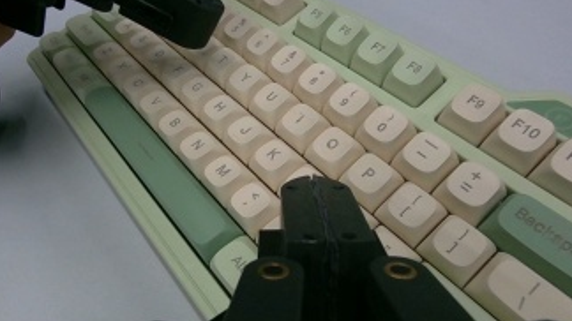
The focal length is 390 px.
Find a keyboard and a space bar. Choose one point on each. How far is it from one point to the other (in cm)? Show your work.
Keyboard: at (498, 179), depth ≈ 12.5 cm
Space bar: at (207, 226), depth ≈ 14.3 cm
Difference in the image plane ≈ 10.0 cm
Depth difference = 14.3 - 12.5 = 1.8 cm
Distance = √(difference in the image plane² + depth difference²) = √(10.0² + 1.8²) = 10.2 cm
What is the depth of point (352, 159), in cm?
14.6
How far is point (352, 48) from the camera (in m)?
0.17
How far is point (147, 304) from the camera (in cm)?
16.1
